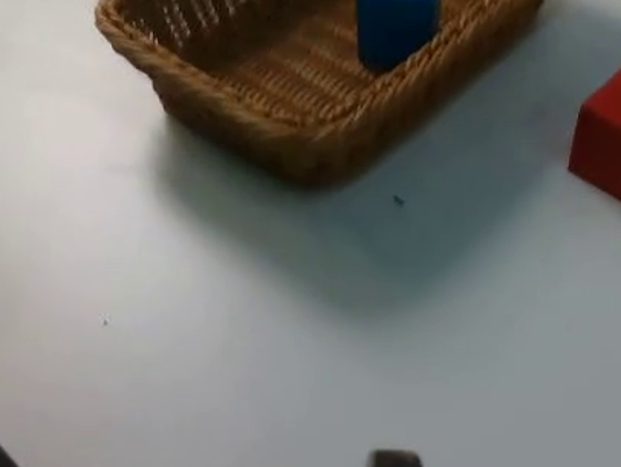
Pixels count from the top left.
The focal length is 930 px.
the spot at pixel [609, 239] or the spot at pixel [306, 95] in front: the spot at pixel [609, 239]
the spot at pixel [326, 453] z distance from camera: 44 cm
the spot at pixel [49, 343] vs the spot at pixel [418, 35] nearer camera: the spot at pixel [49, 343]
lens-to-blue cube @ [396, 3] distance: 58 cm
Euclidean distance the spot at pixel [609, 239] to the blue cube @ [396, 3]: 19 cm
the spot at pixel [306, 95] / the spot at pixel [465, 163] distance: 11 cm
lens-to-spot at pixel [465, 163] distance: 57 cm
